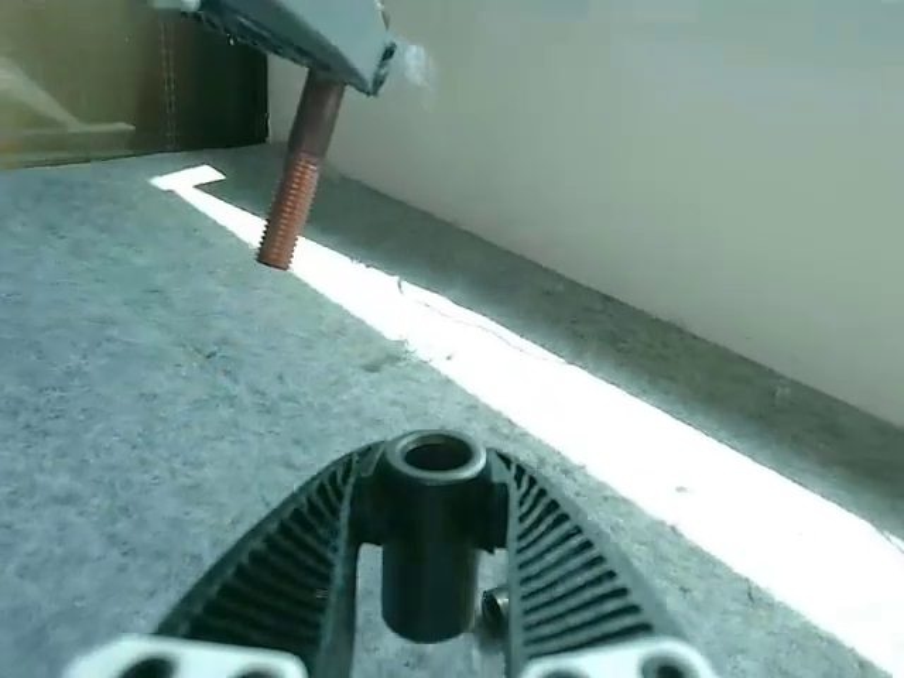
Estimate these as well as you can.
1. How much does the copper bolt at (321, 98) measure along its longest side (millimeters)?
48 mm
